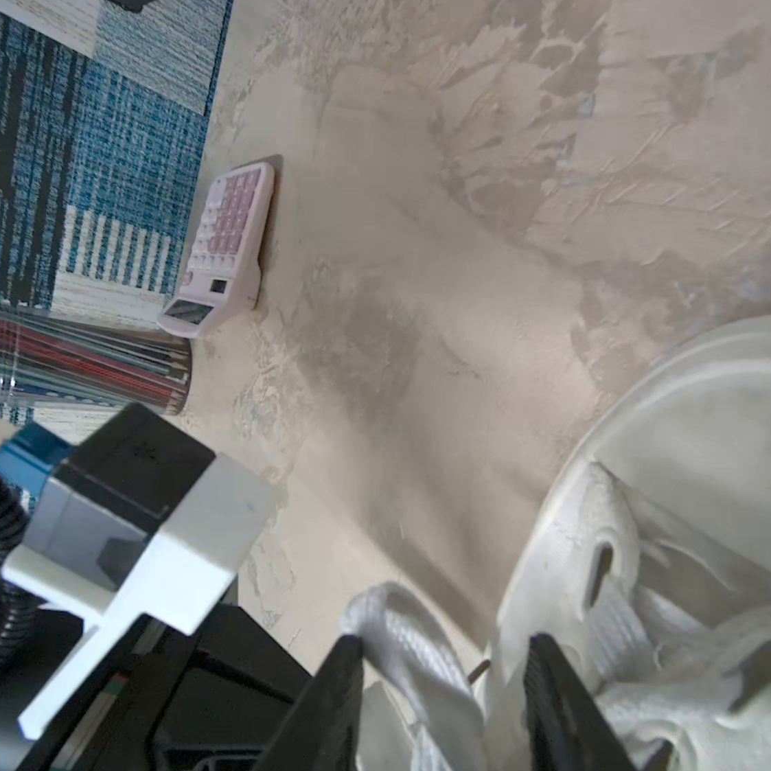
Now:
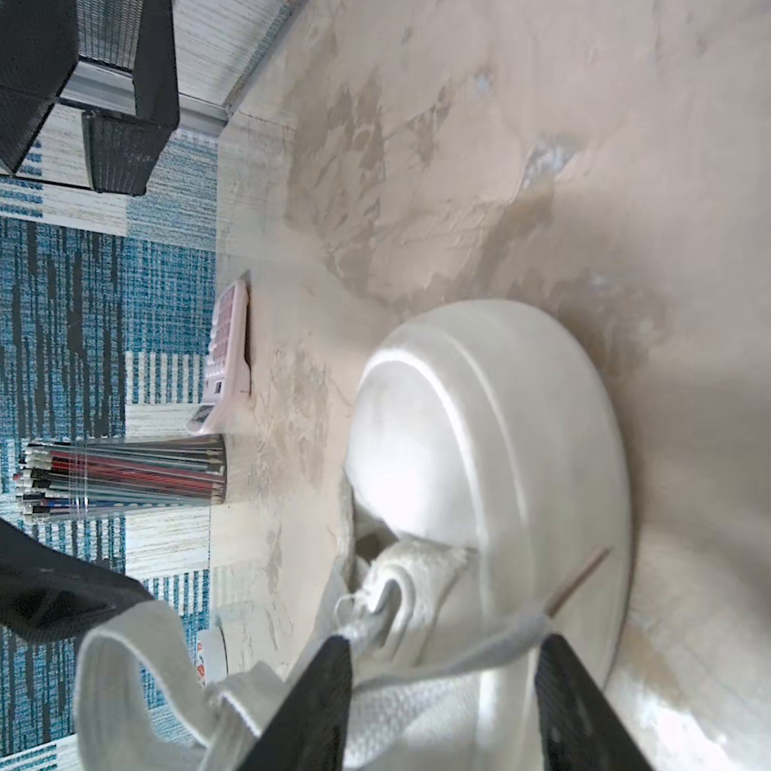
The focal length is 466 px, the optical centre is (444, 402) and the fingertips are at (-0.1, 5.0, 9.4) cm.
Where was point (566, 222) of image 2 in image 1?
out of view
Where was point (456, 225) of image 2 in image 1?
[724, 206]
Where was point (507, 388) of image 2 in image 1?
out of view
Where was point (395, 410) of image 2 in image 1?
out of view
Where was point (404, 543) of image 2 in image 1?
out of view
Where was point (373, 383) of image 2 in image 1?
[763, 397]
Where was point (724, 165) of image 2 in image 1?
out of view
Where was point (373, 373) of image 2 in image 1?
[754, 382]
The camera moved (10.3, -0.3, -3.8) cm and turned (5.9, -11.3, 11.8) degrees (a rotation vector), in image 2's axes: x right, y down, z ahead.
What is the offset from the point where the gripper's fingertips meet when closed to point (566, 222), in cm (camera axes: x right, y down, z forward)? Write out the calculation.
Match in image 1: out of view, so can't triangulate
Depth by eye ≈ 13.4 cm
Right of the camera ≈ 3.5 cm
Down from the camera ≈ -4.8 cm
From the fingertips = (right, down, depth) − fingertips = (3.5, -4.8, 13.4) − (-0.1, 5.0, 9.4) = (3.6, -9.8, 4.0) cm
Is that point where the fingertips would close? no
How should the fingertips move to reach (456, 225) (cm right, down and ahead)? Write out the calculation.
Match in image 1: (724, 206)
Lens distortion: small
Without the rotation = (724, 206) rotated by (-5.9, 11.3, -11.8) degrees = (800, 170)
Parallax in x = 800 − 456 = 344 px
Pixels from centre = 800 − 444 = 356 px
Depth = (focal length × move right − pixels from centre × move ahead) / parallax = (466 × 10.3 − 356 × (-3.8)) / 344 = (4799.8 − (-1352.8)) / 344 = 6152.6 / 344 = 17.9 cm
Right of the camera ≈ 0.5 cm
Down from the camera ≈ -6.4 cm
From the fingertips = (right, down, depth) − fingertips = (0.5, -6.4, 17.9) − (-0.1, 5.0, 9.4) = (0.6, -11.4, 8.5) cm
Is that point where the fingertips would close? no
